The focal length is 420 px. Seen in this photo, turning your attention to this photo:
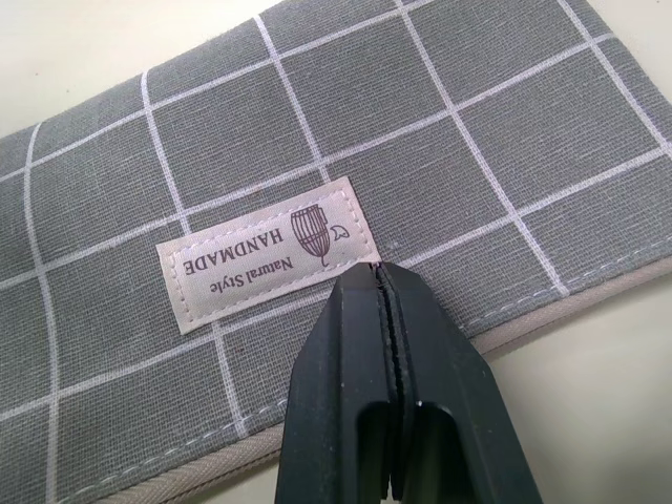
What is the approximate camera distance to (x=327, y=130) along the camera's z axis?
0.374 ft

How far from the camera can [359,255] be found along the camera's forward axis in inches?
4.10

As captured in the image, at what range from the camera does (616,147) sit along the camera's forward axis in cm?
10.0

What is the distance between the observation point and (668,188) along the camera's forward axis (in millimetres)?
93

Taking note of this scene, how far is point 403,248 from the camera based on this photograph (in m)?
0.103

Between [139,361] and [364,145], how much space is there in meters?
0.080

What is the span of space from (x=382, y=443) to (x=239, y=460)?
4.4cm

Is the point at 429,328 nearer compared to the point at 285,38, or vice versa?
the point at 429,328

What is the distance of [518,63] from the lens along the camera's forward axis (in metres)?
0.112

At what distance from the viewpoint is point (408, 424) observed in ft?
0.197

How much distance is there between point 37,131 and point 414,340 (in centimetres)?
13.8

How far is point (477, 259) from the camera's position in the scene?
98 mm

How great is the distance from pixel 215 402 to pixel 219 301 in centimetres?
2.4

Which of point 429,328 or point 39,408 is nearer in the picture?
point 429,328

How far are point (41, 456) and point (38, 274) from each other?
48mm

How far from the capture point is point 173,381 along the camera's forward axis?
0.322 feet

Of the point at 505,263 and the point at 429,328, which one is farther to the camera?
the point at 505,263

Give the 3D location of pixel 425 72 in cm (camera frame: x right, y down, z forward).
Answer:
(2.6, -5.0, 11.4)

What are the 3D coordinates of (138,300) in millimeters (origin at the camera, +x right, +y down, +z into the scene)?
(-50, 13, 107)

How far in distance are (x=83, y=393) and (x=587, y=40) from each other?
0.158 meters

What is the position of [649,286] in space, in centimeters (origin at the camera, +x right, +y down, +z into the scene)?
(7.5, 0.8, 9.6)
